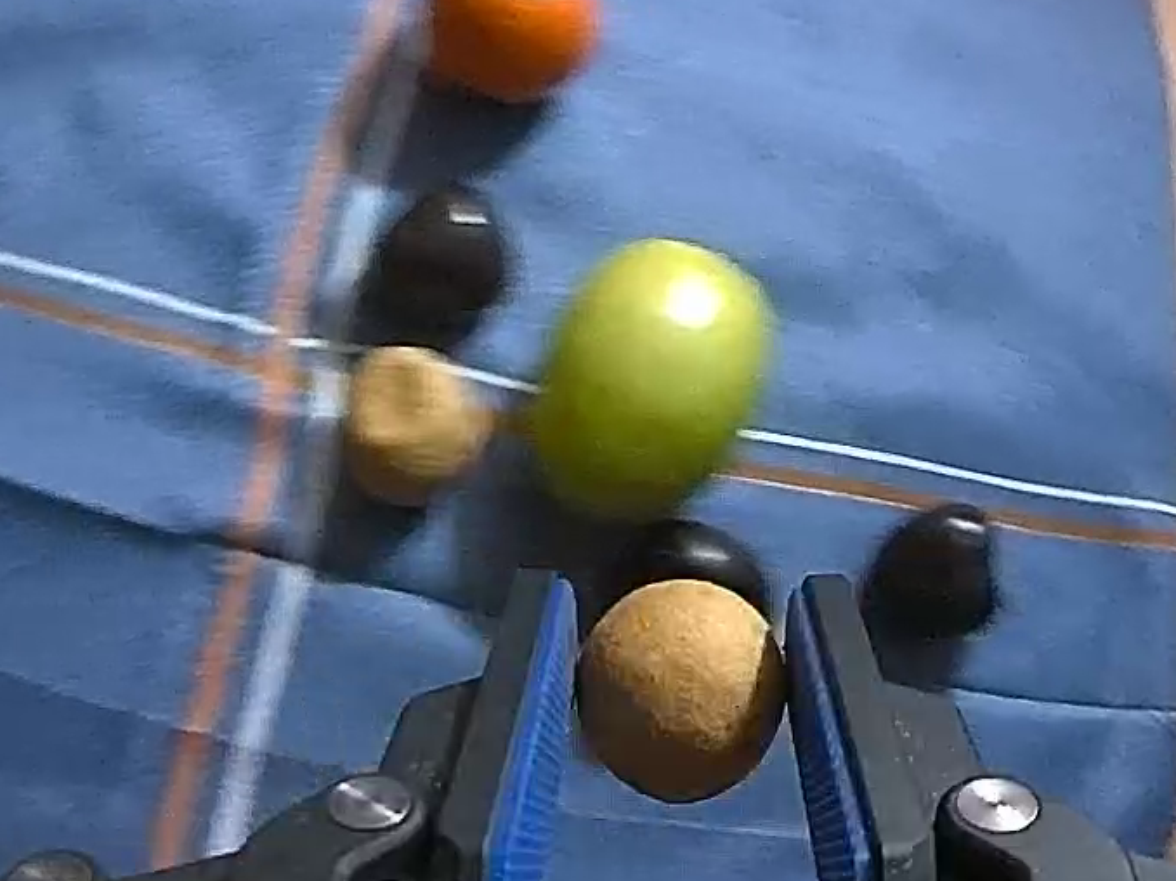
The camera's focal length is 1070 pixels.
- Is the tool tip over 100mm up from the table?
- no
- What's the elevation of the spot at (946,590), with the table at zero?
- Its height is 15mm.
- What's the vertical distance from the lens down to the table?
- The camera is at 192mm.
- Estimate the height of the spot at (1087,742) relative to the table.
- Its height is 0mm.
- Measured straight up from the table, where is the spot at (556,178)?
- Its height is 0mm.
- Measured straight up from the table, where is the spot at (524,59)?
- Its height is 20mm.
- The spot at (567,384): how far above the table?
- It's 27mm up.
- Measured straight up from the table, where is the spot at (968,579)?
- Its height is 17mm.
